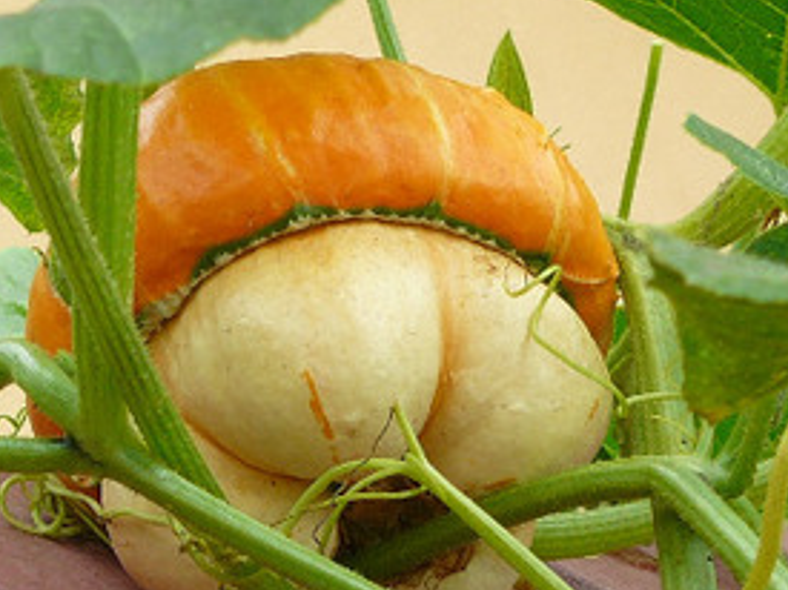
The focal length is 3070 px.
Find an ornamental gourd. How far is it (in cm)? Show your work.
Position in the image: (356, 296)
Opposite edges: (138, 210), (608, 399)
Apparent size = √((608 - 138)² + (399 - 210)²) = 507 px
Real size ≈ 17.3 cm
Distance = focal length · real size / apparent size = 3070 · 17.3 / 507 = 104.8 cm
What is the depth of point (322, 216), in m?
1.040
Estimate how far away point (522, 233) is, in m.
1.065
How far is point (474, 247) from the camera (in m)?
1.061
